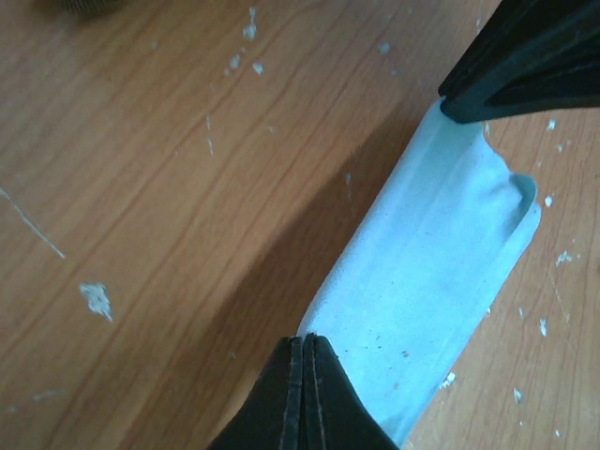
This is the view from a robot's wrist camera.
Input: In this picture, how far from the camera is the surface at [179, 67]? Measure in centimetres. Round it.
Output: 13
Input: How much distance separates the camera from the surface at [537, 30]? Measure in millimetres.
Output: 103
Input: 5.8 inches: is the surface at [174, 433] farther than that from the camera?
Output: No.
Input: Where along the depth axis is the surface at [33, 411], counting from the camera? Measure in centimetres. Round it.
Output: 10
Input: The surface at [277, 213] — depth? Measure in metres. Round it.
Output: 0.13
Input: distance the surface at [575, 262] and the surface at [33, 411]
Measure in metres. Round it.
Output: 0.21
